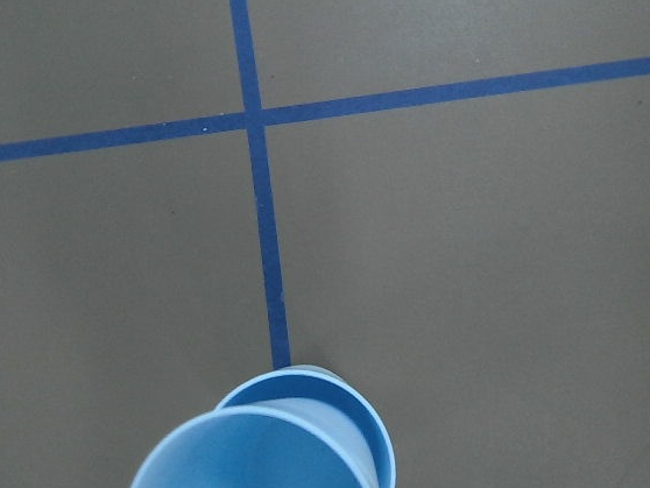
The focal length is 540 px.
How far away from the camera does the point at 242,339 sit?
30.4 centimetres

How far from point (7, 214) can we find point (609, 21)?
373 mm

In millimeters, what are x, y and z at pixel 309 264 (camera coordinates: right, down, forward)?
(-9, 12, 314)

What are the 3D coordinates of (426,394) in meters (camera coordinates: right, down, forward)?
(0.060, 0.088, 0.314)

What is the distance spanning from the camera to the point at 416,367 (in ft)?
1.034

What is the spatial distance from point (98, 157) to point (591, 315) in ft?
1.001

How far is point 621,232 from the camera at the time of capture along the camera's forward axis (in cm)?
31.4

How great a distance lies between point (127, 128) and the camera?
32.0cm

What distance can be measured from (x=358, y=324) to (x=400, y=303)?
2.8 centimetres

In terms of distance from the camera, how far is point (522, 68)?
1.032ft

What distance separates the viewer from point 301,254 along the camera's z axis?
31.4cm

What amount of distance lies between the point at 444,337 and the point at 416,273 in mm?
41

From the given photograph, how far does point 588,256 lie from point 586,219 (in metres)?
0.022

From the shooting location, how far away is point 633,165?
31.5 cm

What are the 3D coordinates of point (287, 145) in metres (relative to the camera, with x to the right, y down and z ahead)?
(-0.022, -0.058, 0.317)

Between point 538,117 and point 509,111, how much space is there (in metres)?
0.017

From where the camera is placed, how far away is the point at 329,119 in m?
0.319

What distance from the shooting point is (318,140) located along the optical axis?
1.043 feet
